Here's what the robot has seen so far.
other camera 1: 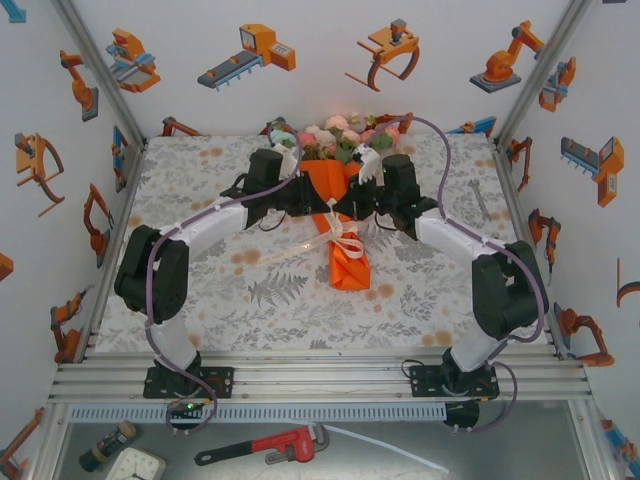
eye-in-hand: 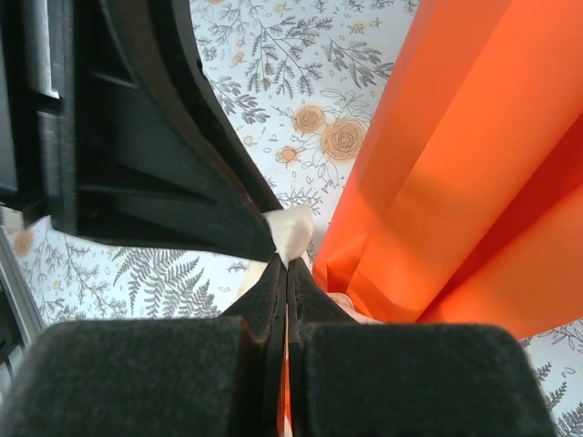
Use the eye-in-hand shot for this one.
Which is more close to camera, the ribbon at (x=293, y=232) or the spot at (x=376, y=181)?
The ribbon at (x=293, y=232).
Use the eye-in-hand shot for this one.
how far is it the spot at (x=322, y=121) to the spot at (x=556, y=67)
19.4 centimetres.
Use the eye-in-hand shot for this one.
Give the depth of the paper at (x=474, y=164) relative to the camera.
17.4 centimetres.
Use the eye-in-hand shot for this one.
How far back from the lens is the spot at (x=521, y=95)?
16.2 centimetres.
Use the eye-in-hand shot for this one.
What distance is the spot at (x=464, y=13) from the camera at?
18.8 centimetres.
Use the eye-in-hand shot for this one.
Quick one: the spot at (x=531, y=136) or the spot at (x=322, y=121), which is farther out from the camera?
The spot at (x=322, y=121).
